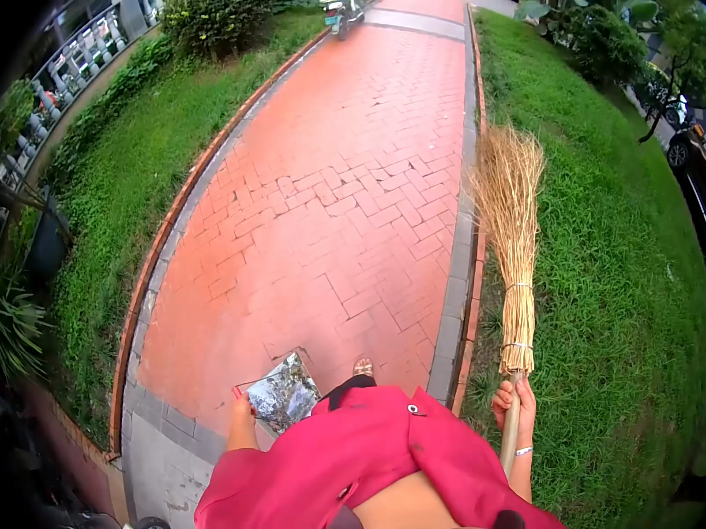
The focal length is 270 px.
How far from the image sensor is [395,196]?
64.51 inches

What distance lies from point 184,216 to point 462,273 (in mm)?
1817

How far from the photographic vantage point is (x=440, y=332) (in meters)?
1.329

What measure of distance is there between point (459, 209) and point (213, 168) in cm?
175.3

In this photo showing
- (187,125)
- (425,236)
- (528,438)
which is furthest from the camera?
(187,125)

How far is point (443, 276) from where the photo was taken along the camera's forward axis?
56.68 inches

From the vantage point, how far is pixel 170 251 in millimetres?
1496

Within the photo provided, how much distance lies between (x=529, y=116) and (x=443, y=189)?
1.238m

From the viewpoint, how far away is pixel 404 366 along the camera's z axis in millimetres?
1270

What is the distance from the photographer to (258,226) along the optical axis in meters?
1.569

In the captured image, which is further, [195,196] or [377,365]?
[195,196]

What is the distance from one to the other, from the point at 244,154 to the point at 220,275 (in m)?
0.924

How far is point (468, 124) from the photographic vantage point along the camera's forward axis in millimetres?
1916

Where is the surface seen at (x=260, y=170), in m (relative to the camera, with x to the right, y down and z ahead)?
(-0.652, -0.646, 1.733)

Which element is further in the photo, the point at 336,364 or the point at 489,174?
the point at 336,364

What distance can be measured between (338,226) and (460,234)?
72.8cm

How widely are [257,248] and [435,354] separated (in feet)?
3.763

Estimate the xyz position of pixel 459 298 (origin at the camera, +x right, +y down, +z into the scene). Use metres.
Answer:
(0.581, 0.186, 1.401)

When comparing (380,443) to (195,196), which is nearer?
(380,443)

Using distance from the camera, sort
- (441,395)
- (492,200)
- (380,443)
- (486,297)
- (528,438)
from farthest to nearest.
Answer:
1. (486,297)
2. (441,395)
3. (492,200)
4. (528,438)
5. (380,443)

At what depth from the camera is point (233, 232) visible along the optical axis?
5.095 ft

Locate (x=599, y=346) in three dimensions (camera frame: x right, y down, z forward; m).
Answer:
(1.374, 0.470, 1.002)

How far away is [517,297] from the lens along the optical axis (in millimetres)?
483
